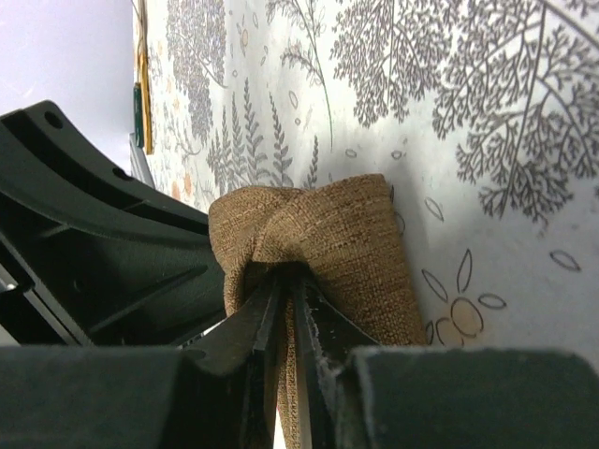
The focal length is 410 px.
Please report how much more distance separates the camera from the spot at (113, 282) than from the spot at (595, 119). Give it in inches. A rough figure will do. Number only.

3

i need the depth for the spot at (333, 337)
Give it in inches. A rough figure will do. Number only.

3

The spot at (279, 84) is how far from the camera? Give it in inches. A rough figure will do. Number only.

7

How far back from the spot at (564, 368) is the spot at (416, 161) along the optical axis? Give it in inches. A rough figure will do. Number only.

3

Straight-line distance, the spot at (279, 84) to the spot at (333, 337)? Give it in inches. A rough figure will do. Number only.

5

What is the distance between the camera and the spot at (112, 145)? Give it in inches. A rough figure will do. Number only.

25

